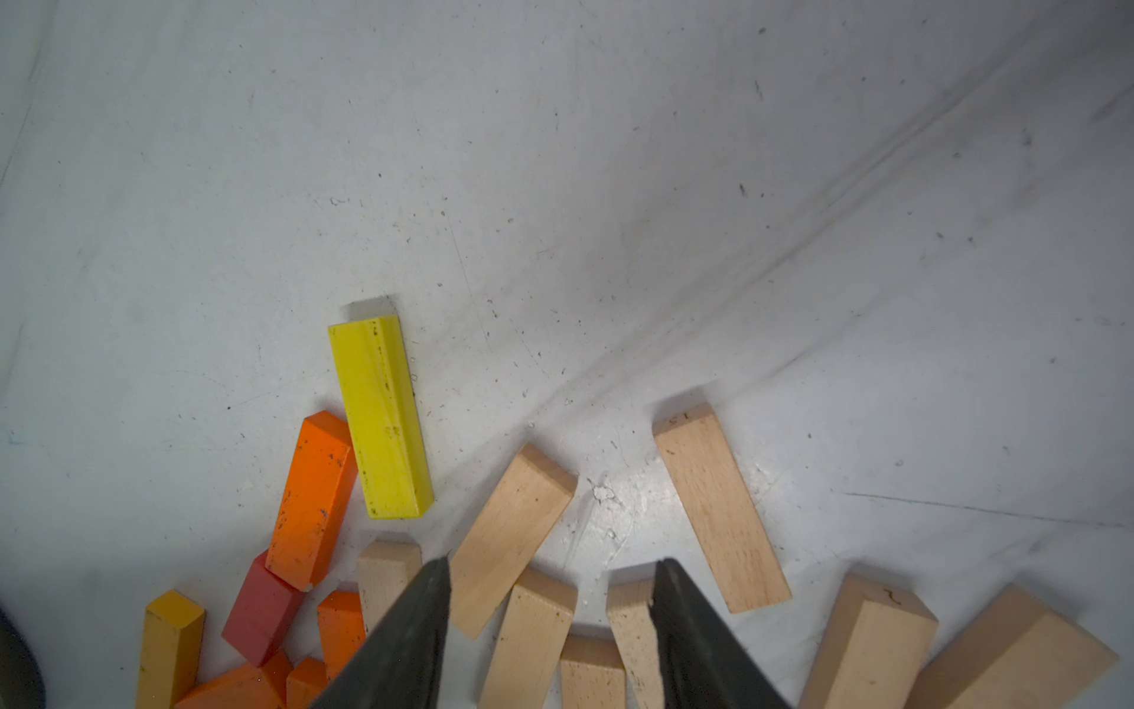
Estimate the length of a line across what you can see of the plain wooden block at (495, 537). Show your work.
Real size ≈ 2.9 cm
Edges: (473, 523), (530, 561)
Size in pixels = √((530 - 473)² + (561 - 523)²) = 69 px
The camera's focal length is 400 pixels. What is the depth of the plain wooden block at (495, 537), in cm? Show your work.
Depth = focal length × real size / size in pixels = 400 × 2.9 / 69 = 16.8 cm
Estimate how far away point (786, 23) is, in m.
0.137
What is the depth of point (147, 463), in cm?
24.3
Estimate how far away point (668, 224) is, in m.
0.155
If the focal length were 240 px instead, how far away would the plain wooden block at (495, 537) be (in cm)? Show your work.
Depth = focal length × real size / size in pixels = 240 × 2.9 / 69 = 10.1 cm
